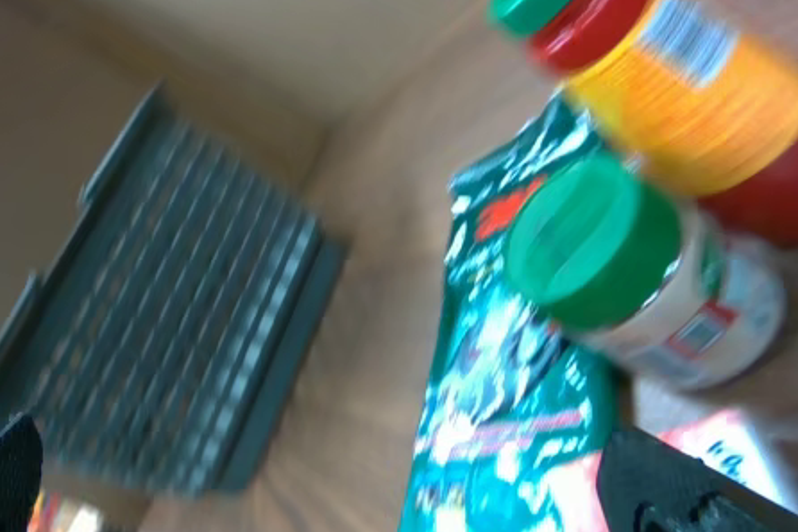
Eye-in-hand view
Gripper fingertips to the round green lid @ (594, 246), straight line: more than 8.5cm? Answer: Yes
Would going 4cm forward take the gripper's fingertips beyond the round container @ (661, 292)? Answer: No
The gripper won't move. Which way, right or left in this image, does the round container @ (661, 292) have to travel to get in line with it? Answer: Left
